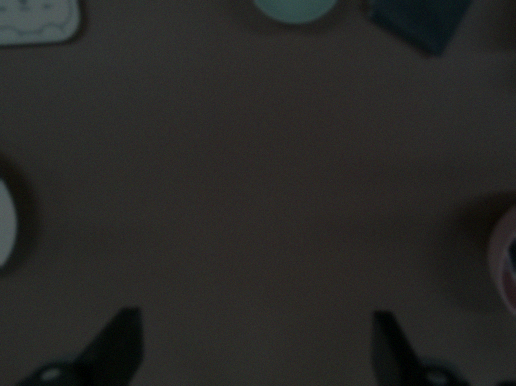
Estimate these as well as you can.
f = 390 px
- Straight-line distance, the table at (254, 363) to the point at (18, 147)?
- 47.7 cm
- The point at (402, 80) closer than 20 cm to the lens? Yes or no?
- no
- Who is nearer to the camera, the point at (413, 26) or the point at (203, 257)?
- the point at (413, 26)
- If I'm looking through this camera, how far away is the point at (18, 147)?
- 56.0 cm
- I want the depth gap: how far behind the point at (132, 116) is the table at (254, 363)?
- 10.0 cm
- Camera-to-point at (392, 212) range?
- 56.4 cm
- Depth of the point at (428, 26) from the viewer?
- 47.5 cm
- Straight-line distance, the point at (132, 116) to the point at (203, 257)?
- 22.6 cm
